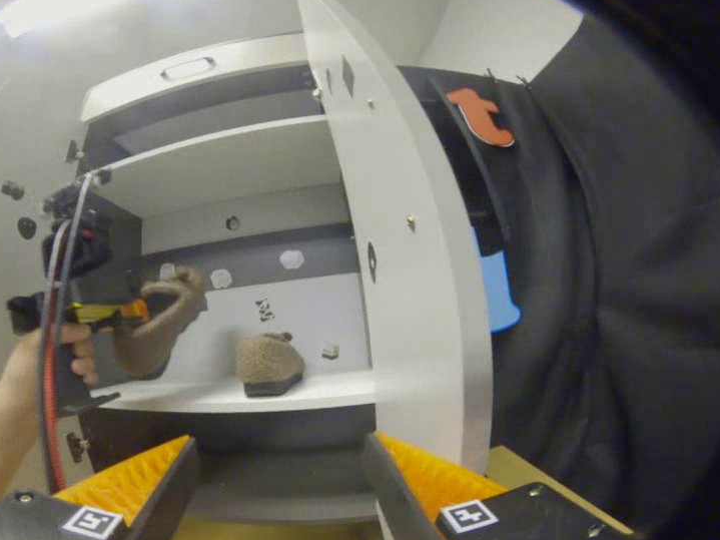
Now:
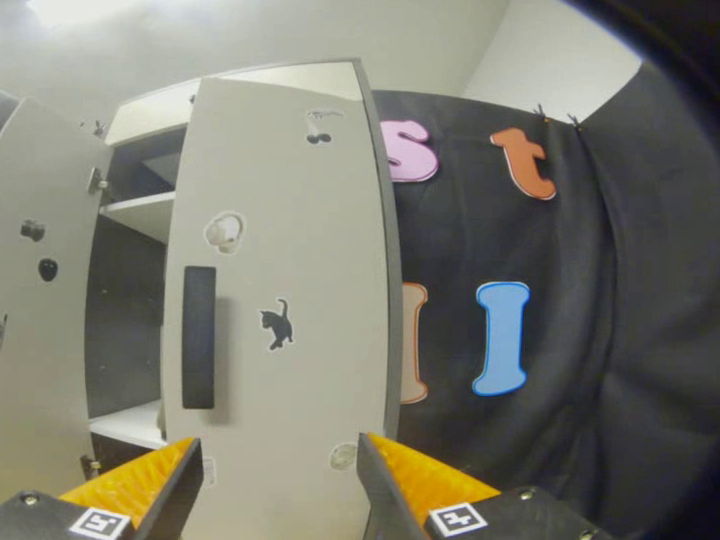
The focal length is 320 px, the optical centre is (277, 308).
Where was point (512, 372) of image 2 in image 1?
[506, 309]
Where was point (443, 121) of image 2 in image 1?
hidden
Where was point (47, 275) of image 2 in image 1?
[26, 233]
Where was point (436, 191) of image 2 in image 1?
hidden
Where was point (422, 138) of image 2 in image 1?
hidden
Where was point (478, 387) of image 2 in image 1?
hidden
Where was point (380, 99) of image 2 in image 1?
hidden
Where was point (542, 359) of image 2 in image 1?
[533, 292]
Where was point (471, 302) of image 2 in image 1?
hidden
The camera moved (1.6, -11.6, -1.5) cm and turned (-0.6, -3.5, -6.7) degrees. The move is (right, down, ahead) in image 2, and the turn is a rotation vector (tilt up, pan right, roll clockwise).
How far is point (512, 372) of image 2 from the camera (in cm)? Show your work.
Same point in image 1: (506, 309)
Lens distortion: too large to triangulate
Estimated depth ≈ 63.8 cm
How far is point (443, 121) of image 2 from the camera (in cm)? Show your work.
Same point in image 1: hidden, so can't triangulate
Estimated depth ≈ 69.5 cm
